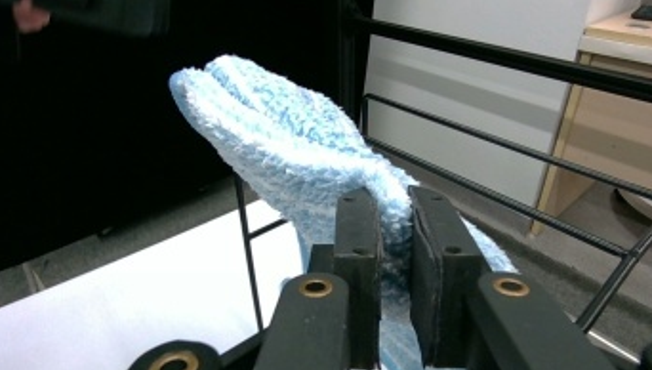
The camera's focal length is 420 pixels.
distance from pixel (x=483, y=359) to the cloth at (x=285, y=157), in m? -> ~0.075 m
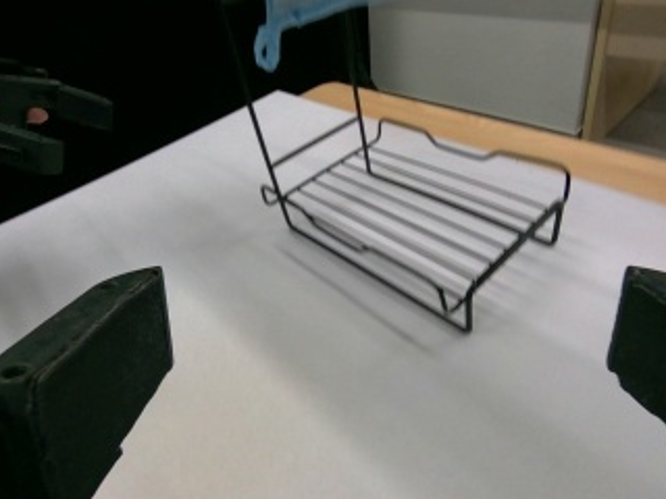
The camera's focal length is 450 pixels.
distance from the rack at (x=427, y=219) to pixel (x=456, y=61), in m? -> ~1.393 m
